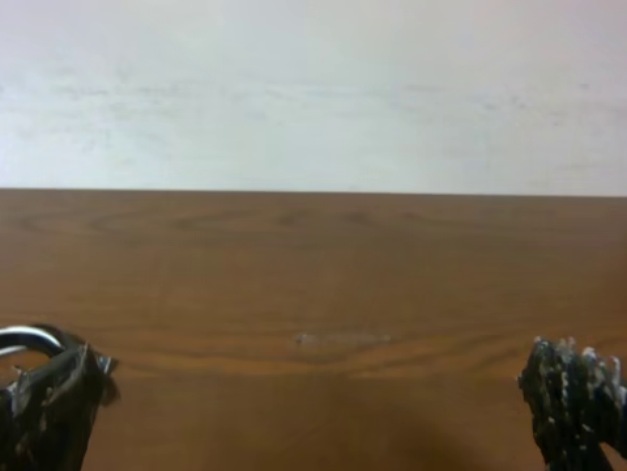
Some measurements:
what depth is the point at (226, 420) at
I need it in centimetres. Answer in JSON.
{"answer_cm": 29.0}
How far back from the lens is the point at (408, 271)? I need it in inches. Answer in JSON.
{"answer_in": 18.0}
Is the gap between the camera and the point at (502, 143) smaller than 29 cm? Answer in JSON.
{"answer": false}
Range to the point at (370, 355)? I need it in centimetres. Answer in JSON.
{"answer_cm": 34.9}
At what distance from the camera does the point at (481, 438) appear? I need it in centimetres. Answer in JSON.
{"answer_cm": 28.6}
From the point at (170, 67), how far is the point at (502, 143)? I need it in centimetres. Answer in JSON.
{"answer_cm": 46.6}
